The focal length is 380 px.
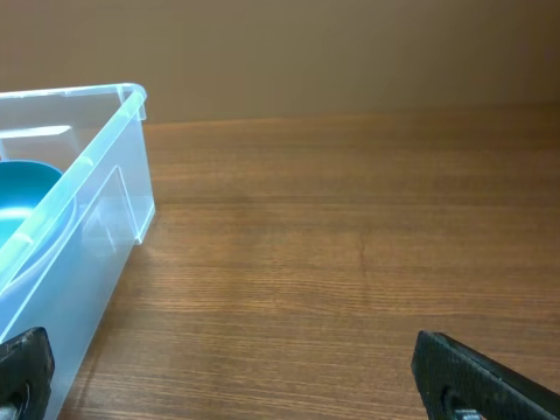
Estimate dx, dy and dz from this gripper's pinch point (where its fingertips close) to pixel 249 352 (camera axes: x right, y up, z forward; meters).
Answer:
(-0.013, -0.069, 0.180)

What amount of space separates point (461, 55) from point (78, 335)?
1.940 feet

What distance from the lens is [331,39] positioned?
552mm

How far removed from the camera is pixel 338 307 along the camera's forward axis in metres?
0.30

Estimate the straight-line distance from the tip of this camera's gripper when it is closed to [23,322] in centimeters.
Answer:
16.1

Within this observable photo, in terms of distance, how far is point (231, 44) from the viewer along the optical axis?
0.55 meters

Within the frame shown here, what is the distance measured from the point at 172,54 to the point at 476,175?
446 mm

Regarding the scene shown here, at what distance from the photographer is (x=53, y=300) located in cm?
21.9

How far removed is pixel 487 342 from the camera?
0.28 metres

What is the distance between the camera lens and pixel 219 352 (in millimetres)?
274

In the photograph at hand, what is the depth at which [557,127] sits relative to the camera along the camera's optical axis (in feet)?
1.76

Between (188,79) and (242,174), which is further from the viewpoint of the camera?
(188,79)

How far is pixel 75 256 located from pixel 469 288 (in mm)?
300

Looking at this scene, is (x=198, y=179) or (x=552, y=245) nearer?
(x=552, y=245)

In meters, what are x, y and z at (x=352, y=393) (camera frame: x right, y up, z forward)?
(0.046, -0.119, 0.250)

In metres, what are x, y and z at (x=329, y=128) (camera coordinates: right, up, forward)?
(0.071, 0.119, 0.562)

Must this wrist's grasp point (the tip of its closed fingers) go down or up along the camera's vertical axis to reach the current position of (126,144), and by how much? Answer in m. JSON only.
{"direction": "up", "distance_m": 0.092}

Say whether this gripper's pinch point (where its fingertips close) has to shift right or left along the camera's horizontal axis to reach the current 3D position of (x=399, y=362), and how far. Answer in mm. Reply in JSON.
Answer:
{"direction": "right", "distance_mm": 91}

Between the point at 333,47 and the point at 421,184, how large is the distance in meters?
0.25

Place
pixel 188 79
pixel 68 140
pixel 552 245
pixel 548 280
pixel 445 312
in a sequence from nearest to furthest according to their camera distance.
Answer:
pixel 445 312, pixel 548 280, pixel 552 245, pixel 68 140, pixel 188 79

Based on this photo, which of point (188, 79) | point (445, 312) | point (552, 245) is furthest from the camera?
point (188, 79)

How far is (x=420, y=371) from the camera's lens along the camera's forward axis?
9.7 centimetres

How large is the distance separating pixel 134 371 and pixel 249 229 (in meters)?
0.17

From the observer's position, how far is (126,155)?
12.63 inches

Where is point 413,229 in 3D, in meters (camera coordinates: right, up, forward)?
(0.127, -0.018, 0.379)

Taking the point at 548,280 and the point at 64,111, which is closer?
the point at 548,280

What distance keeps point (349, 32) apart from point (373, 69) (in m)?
0.07
